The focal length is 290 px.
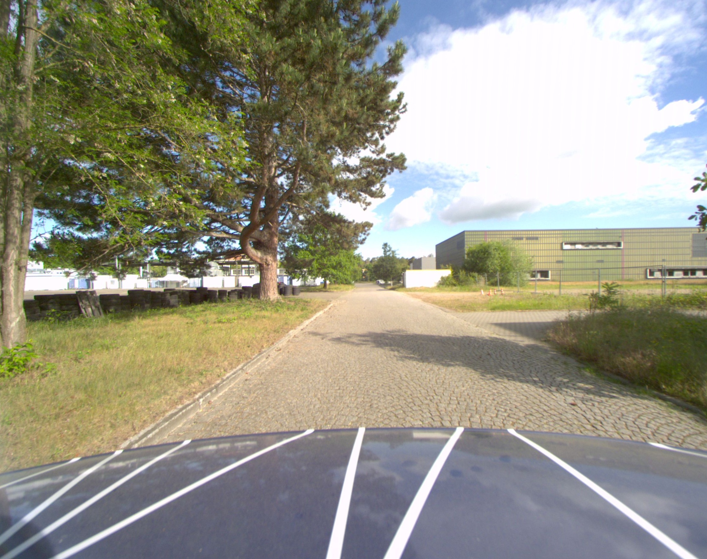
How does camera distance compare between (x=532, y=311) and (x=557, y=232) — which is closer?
(x=532, y=311)

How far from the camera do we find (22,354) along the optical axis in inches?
166

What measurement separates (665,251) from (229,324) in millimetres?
75075

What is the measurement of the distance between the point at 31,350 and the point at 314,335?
19.1ft

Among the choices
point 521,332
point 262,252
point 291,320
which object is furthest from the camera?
point 262,252

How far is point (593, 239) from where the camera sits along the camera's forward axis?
5209 cm

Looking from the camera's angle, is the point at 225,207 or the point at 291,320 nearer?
the point at 225,207

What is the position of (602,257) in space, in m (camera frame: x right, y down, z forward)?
(46.04, -3.98, 52.16)

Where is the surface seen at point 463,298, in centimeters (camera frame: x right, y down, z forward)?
(869, 144, 2248)

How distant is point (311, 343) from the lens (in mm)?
7890

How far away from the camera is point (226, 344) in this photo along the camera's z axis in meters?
5.91

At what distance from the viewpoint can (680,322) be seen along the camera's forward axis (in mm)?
6694

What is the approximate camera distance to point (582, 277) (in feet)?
172

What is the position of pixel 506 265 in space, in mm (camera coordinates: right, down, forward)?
(20142, -1779, 37417)

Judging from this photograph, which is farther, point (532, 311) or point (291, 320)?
point (532, 311)

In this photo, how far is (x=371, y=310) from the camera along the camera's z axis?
15.2 metres

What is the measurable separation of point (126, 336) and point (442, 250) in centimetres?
6936

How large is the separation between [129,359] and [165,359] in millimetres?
834

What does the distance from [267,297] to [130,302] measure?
6.10 m

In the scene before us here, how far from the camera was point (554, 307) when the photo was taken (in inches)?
516

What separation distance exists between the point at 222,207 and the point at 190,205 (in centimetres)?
199

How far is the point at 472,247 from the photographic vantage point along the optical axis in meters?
45.0

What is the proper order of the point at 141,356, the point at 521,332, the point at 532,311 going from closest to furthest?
the point at 141,356, the point at 521,332, the point at 532,311
